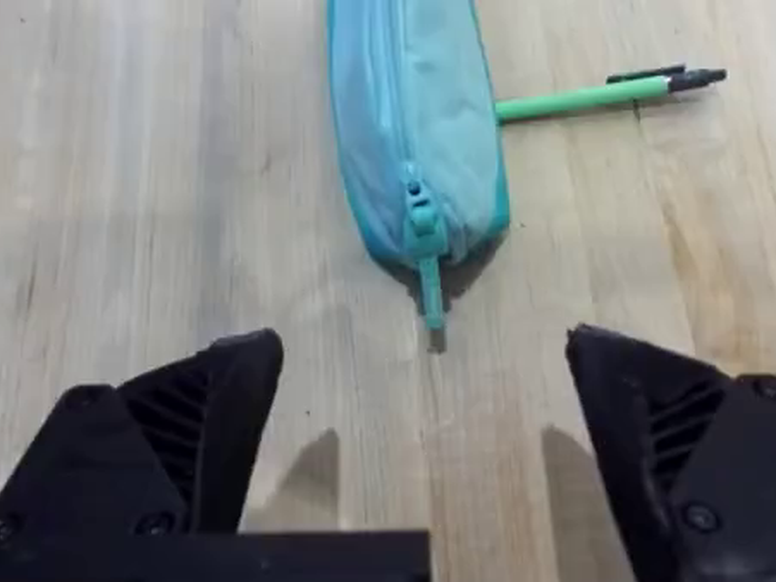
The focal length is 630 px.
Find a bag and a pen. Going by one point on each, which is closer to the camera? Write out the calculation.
Bag: pixel (415, 117), depth ≈ 25.8 cm
Pen: pixel (656, 83), depth ≈ 34.9 cm
Comparison: 25.8 < 34.9
Answer: bag
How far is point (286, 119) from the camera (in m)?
0.361
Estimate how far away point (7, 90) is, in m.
0.372
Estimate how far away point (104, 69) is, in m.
0.376
